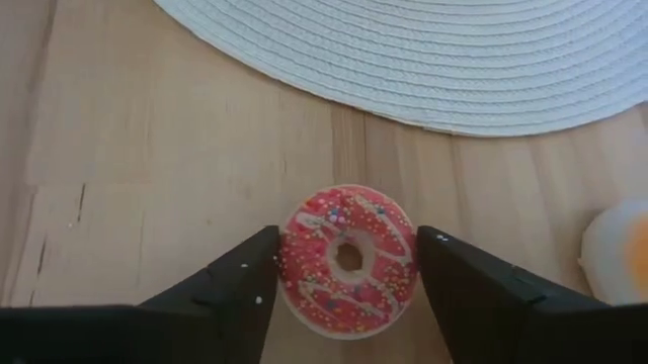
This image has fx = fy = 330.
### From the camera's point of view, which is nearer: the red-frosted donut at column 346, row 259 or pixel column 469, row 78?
The red-frosted donut at column 346, row 259, by the look of it.

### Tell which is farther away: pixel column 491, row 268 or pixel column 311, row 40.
The farther one is pixel column 311, row 40.

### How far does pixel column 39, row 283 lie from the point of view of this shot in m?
Depth: 0.109 m.

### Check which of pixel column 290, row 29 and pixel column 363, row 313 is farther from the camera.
Farther: pixel column 290, row 29

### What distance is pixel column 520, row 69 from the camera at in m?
Close to 0.143 m.

